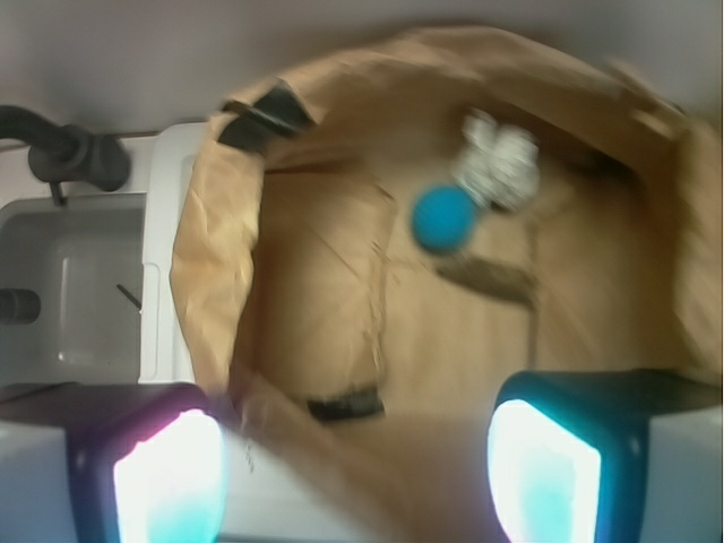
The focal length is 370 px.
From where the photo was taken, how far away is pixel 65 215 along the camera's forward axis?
0.314 m

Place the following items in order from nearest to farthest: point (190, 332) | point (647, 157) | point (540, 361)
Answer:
point (190, 332) → point (647, 157) → point (540, 361)

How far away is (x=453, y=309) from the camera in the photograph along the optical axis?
250 mm

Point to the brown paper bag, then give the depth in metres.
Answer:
(214, 259), 0.149 metres

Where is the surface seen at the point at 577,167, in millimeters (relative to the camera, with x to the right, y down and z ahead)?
(152, -71, 234)

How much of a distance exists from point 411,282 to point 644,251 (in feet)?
0.475

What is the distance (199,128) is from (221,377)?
21.2 cm

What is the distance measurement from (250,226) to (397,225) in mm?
126

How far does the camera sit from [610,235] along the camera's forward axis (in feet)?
0.762

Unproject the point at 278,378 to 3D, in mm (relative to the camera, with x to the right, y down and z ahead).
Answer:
(-44, 68, 251)

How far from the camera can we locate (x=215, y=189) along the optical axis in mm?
148

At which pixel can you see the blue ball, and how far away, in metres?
(444, 216), 0.221 metres

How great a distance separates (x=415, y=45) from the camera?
0.547 feet

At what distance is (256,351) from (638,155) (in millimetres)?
252

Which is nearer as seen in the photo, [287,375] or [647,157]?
[647,157]

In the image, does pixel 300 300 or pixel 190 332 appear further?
pixel 300 300

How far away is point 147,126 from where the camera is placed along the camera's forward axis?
0.279 m

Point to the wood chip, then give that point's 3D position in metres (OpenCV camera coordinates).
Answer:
(489, 278), at (0.094, 0.001, 0.240)

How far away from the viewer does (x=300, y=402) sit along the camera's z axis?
0.808ft

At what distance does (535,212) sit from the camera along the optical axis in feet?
0.798
